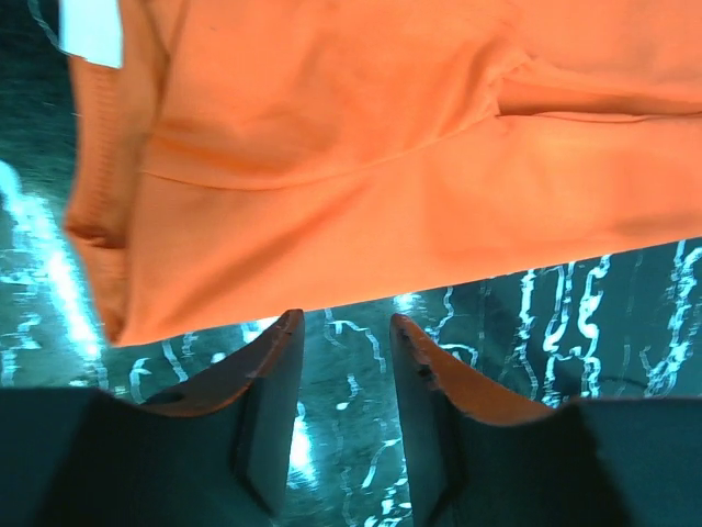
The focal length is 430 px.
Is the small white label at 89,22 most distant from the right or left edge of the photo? right
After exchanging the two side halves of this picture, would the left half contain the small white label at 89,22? no
